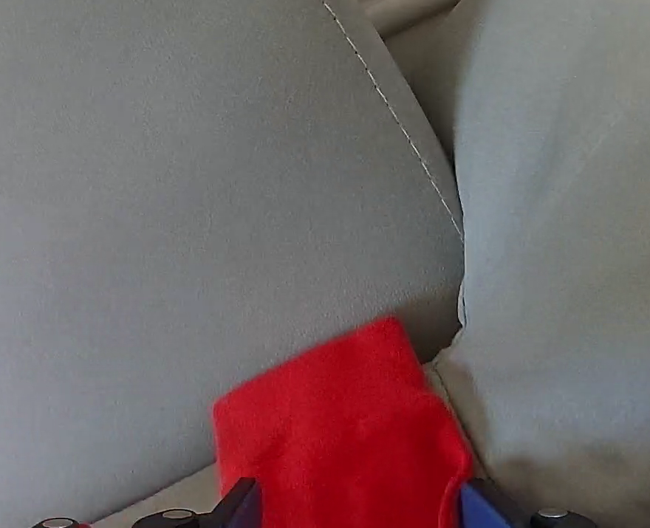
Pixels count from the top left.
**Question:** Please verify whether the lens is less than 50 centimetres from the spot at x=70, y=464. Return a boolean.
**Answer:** True

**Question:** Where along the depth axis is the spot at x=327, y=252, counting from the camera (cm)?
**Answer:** I'd say 19.8 centimetres.

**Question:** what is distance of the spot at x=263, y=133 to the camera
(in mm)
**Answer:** Depth: 189 millimetres.

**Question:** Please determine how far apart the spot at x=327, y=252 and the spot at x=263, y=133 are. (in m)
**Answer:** ~0.049 metres

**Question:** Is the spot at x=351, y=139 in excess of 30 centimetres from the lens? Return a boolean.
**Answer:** False

